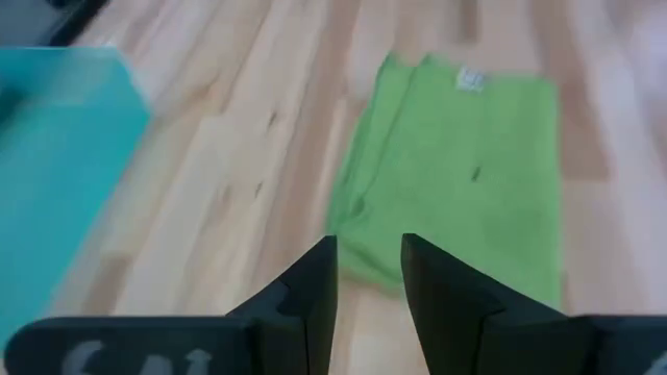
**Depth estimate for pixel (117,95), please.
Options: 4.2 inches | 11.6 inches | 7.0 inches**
11.6 inches

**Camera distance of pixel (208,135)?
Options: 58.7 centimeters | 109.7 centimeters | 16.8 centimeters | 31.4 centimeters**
31.4 centimeters

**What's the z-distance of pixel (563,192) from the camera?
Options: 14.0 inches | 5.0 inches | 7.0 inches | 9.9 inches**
9.9 inches

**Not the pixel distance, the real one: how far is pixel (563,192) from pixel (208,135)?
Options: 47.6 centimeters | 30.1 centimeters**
30.1 centimeters

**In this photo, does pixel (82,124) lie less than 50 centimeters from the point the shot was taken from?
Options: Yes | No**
Yes

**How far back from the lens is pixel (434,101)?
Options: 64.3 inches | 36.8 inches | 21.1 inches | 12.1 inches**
12.1 inches

